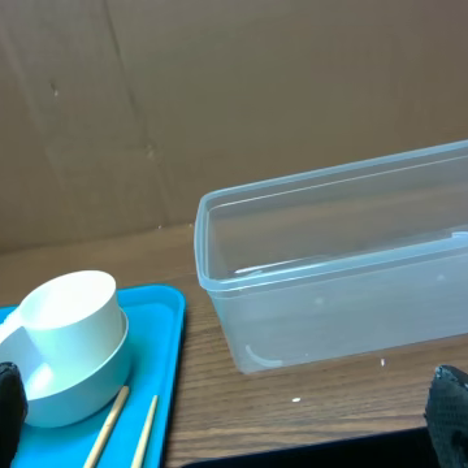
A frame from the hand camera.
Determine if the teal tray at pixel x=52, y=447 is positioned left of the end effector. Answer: Yes.
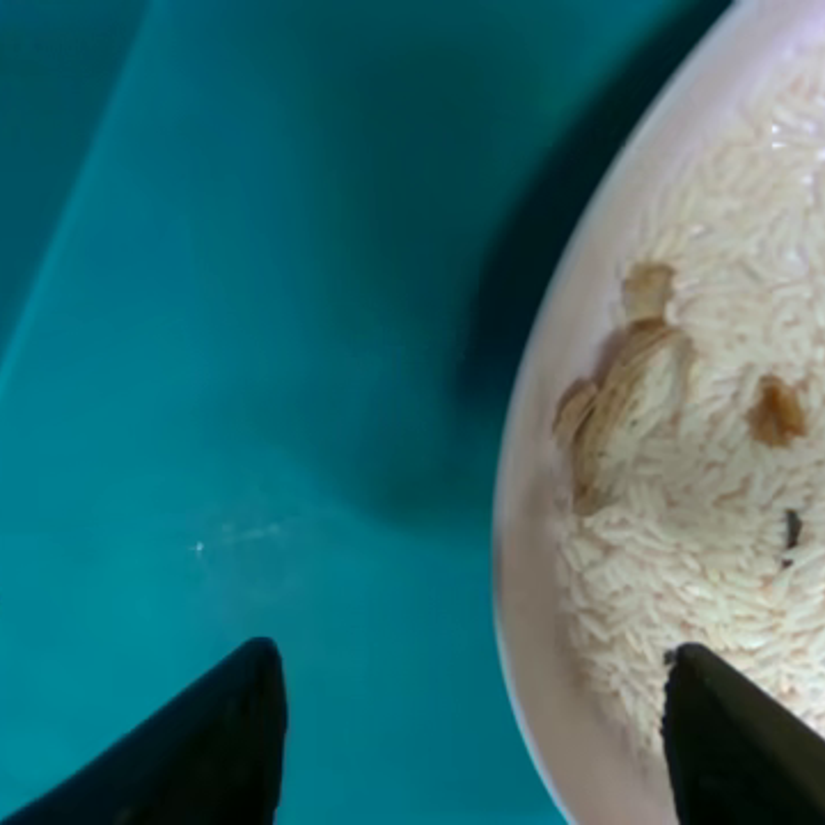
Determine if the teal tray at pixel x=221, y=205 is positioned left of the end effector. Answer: Yes.
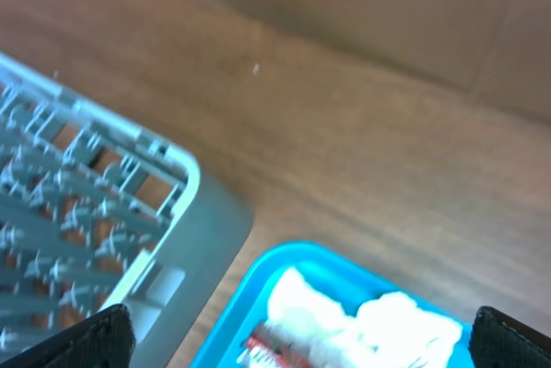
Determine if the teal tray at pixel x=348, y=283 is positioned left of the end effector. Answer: No.
